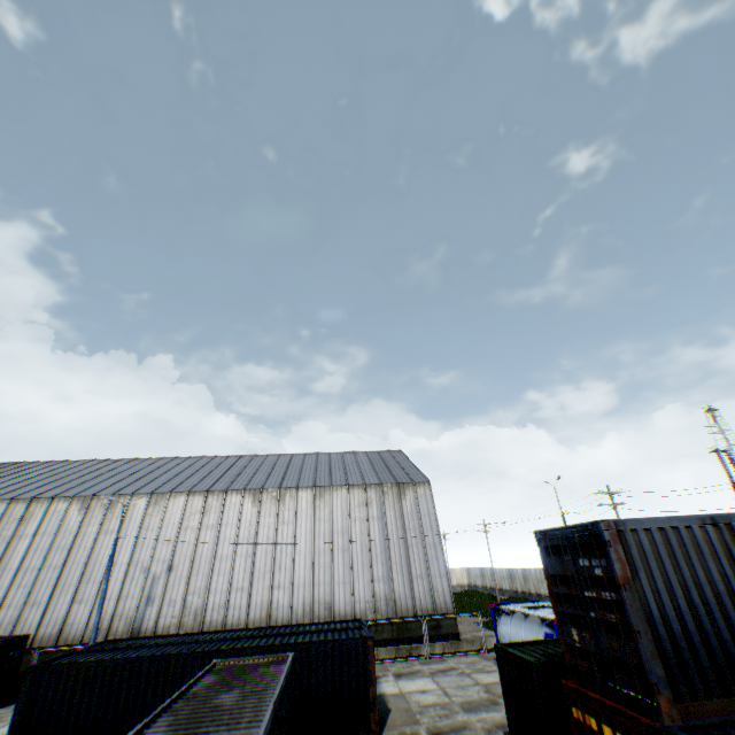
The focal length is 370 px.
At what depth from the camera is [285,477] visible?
3397 centimetres

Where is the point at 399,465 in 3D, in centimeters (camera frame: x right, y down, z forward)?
(325, 1010, 3781)

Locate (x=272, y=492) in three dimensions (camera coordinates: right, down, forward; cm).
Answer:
(-789, 1037, 3059)

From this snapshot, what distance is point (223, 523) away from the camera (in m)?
28.7

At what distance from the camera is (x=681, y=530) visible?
7293 mm

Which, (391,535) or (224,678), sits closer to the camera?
(224,678)

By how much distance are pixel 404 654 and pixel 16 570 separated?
27.3 m

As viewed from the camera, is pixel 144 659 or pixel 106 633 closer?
pixel 144 659

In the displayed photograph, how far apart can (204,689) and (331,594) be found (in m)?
18.7

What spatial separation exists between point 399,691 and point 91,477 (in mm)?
32548

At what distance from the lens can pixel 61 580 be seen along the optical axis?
83.3 feet

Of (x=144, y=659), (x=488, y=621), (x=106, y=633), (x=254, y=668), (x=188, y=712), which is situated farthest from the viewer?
(x=488, y=621)

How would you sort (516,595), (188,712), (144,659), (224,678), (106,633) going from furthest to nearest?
(516,595) → (106,633) → (144,659) → (224,678) → (188,712)

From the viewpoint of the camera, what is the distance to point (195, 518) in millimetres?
28750

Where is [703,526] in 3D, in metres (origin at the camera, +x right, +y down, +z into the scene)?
(6.74, 3.19, 7.38)

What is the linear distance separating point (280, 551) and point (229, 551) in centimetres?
380

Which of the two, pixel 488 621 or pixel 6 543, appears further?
pixel 488 621

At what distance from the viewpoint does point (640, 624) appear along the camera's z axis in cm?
640

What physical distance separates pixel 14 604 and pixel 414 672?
2623 cm

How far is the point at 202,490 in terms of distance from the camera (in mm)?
30188

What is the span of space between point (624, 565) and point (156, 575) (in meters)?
29.6

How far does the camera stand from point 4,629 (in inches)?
922

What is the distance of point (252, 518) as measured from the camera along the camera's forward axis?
29.1 metres
